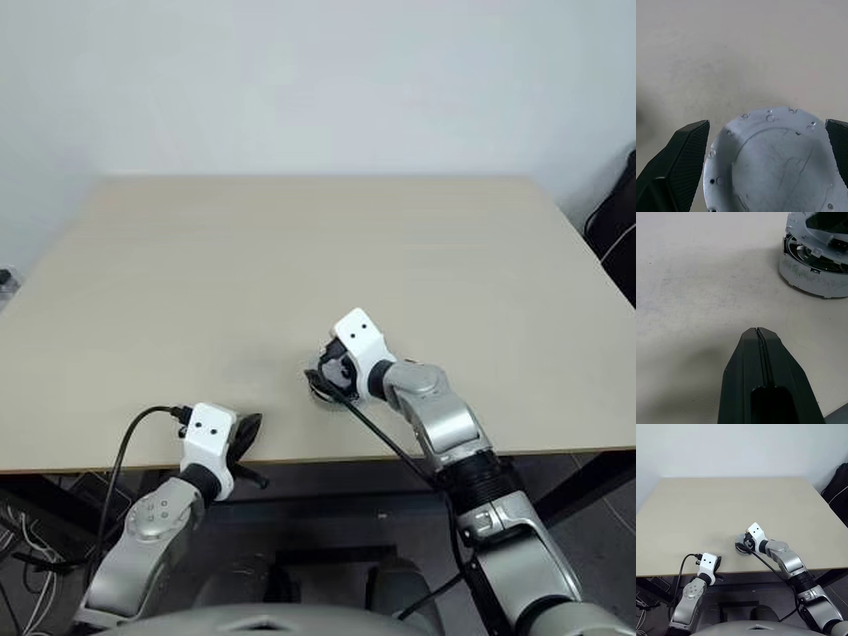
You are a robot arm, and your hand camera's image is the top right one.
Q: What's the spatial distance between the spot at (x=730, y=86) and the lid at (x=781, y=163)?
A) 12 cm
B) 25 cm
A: A)
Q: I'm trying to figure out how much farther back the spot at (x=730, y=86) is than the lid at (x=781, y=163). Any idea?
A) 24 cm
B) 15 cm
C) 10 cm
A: C)
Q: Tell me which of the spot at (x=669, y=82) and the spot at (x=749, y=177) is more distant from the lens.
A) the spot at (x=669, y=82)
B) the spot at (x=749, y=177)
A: A)
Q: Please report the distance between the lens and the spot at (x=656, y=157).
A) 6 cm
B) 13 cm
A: A)
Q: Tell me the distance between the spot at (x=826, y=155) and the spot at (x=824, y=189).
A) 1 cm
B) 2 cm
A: B)
